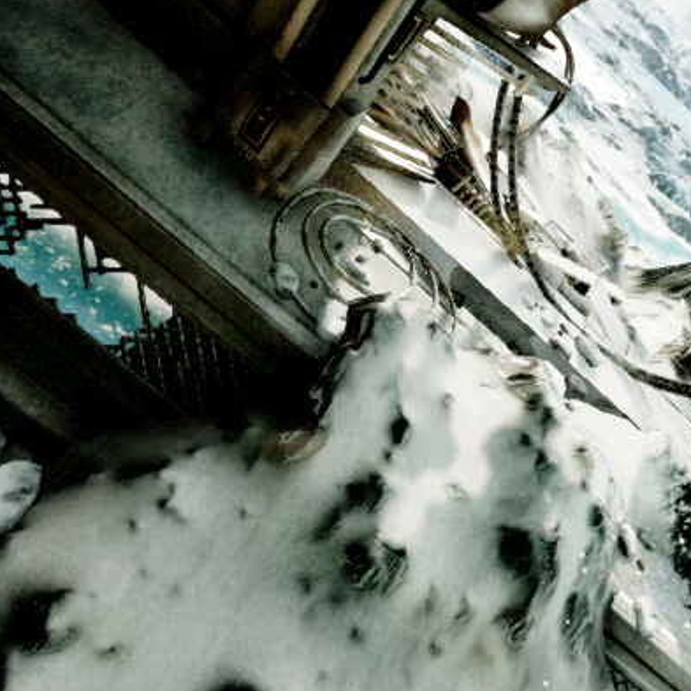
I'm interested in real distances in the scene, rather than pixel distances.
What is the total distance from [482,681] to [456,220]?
227 centimetres

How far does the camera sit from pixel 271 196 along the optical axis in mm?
2341

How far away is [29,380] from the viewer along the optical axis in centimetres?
192

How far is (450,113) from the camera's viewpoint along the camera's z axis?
425 cm

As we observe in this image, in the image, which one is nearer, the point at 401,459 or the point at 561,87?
the point at 401,459

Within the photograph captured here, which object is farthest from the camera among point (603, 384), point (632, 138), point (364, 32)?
point (632, 138)

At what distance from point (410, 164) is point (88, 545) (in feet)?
7.64

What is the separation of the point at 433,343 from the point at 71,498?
1246 millimetres

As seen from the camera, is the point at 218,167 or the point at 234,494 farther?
the point at 218,167

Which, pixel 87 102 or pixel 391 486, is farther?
pixel 87 102

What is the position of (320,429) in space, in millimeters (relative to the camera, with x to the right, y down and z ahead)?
(-66, 262, 1794)

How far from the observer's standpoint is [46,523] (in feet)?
5.42

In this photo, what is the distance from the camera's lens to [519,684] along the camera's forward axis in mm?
1799

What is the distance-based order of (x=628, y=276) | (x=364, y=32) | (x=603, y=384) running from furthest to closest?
1. (x=628, y=276)
2. (x=603, y=384)
3. (x=364, y=32)

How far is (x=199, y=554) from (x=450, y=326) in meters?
1.42

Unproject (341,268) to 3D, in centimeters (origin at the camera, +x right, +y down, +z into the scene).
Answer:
(0, -32, 234)

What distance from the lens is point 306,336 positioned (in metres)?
2.01

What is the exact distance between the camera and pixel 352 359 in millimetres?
1896

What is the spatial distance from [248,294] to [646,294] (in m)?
4.87

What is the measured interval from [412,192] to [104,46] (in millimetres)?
1535

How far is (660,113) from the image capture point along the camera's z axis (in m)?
19.8

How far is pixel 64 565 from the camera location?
1.55 metres

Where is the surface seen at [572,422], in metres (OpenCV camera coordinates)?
(0.89, 0.30, 2.10)
